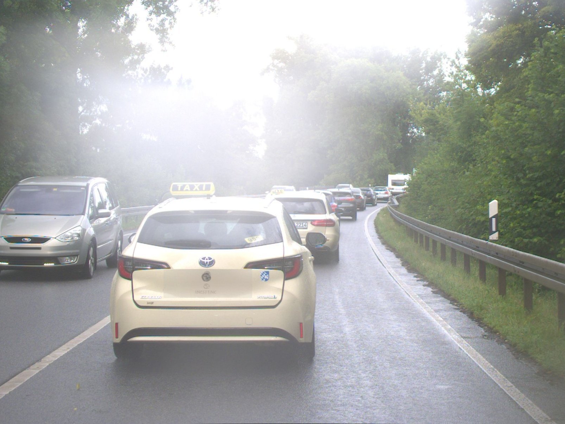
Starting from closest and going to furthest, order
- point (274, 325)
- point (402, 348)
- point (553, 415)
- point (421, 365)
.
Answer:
point (553, 415)
point (274, 325)
point (421, 365)
point (402, 348)

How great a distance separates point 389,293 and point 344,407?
9289 millimetres

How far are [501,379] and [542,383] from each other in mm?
323

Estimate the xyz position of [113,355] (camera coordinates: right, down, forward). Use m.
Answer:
(-1.41, 1.18, 10.06)

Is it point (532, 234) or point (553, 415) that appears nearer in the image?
point (553, 415)

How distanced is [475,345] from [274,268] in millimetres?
3180

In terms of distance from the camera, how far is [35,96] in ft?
113

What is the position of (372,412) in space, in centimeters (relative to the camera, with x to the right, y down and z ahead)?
(62, 137, 835)

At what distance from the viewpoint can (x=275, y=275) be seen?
9551 millimetres

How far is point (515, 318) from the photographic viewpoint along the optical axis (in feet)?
45.0

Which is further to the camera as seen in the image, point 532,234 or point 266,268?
point 532,234

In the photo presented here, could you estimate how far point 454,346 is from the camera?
11.9 meters

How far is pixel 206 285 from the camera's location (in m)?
9.52

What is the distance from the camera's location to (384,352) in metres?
11.4

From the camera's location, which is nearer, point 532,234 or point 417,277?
point 532,234

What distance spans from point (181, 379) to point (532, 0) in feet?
68.3

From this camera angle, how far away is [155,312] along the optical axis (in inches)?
375

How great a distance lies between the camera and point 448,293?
17765 mm

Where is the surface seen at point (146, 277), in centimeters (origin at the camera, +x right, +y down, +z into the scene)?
(-107, 51, 957)

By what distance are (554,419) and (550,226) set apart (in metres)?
11.0

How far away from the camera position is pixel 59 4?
38.0 m

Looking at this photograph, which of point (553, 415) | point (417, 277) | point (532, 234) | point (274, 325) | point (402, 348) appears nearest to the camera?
point (553, 415)

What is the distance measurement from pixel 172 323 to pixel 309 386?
1.17 meters
